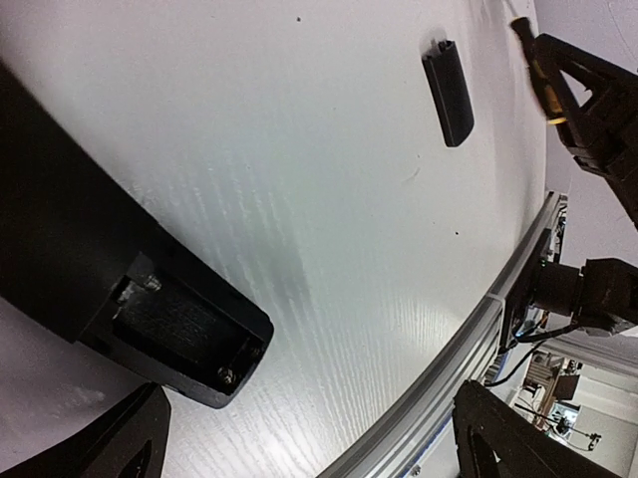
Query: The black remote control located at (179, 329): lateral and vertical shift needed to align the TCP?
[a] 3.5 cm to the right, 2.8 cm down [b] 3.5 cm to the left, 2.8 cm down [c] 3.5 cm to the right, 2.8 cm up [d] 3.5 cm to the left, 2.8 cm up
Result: d
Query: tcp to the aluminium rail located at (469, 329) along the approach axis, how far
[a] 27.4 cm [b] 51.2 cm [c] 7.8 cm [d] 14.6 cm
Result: d
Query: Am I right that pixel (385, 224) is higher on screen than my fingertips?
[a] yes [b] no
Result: a
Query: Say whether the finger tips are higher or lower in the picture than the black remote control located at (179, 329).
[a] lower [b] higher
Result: a
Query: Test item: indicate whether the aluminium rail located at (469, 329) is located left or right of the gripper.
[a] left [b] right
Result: b
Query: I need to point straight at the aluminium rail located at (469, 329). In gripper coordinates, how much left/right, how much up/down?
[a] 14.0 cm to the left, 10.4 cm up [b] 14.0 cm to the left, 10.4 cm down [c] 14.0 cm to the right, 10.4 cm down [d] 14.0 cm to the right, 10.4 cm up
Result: c
